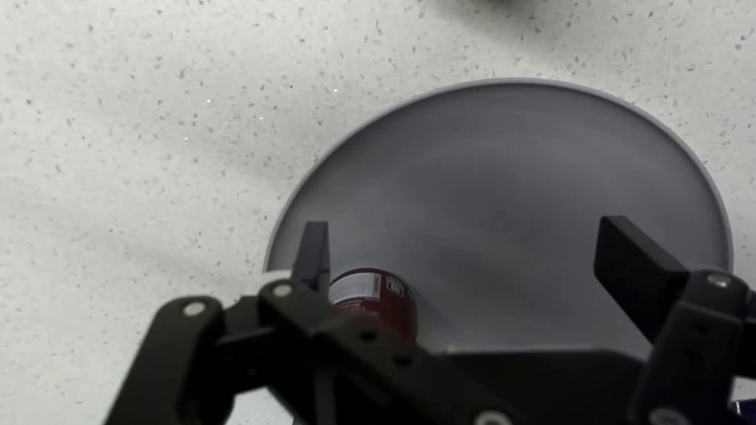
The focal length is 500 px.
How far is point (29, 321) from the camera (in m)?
0.31
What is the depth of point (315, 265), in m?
0.13
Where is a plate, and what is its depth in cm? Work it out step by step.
Pixel: (507, 161)
Opposite edges: (283, 209), (729, 223)
Apparent span = sqrt((729 - 283)**2 + (223 - 209)**2) = 446 px
Physical span ~ 23.7 cm
Depth = focal length * physical span / apparent span = 500 * 23.7 / 446 = 26.6 cm
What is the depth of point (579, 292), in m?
0.30
